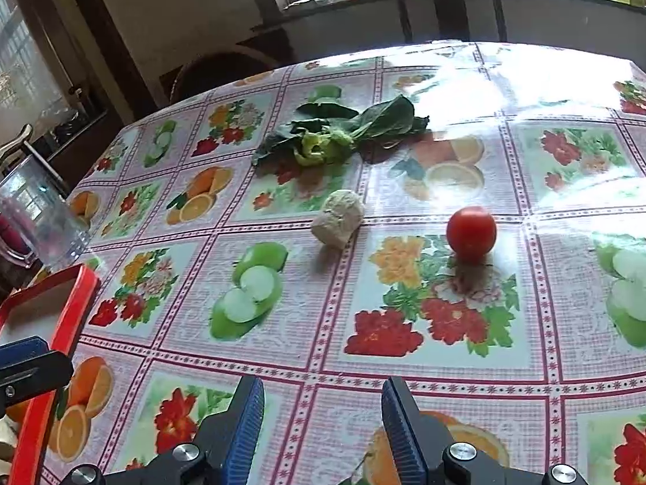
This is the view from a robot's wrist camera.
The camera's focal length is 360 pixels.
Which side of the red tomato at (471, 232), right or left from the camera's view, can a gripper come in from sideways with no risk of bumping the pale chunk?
right
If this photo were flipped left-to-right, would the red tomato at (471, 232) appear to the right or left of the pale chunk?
left
